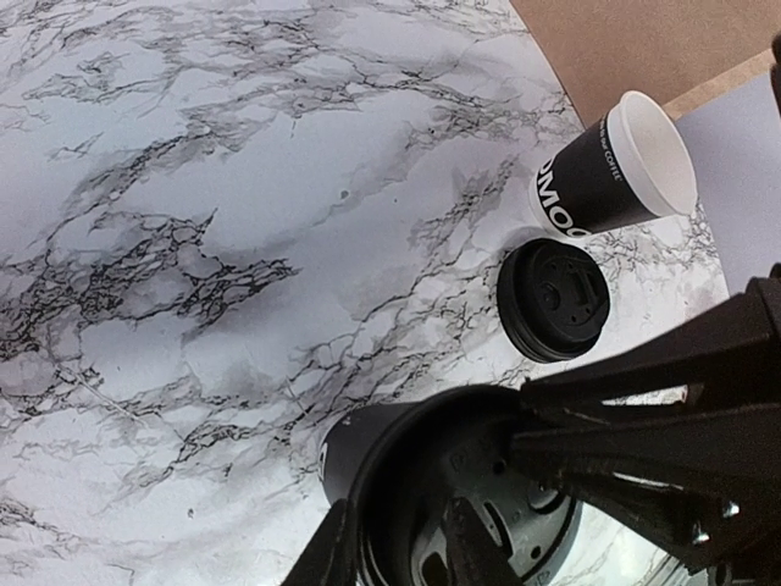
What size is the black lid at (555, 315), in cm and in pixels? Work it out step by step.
True span ≈ 8.4 cm
Opposite edges: (545, 239), (561, 361)
Span in pixels = √((561 - 545)² + (361 - 239)²) = 123 px
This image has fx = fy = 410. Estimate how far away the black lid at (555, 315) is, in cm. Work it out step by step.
Depth = focal length × true span / span in pixels = 410 × 8.4 / 123 = 28.0 cm
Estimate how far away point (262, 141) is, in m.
0.226
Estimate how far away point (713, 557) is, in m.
0.079
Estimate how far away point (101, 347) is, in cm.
17.2
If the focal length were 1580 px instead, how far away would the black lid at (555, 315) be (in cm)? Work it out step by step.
Depth = focal length × true span / span in pixels = 1580 × 8.4 / 123 = 107.9 cm
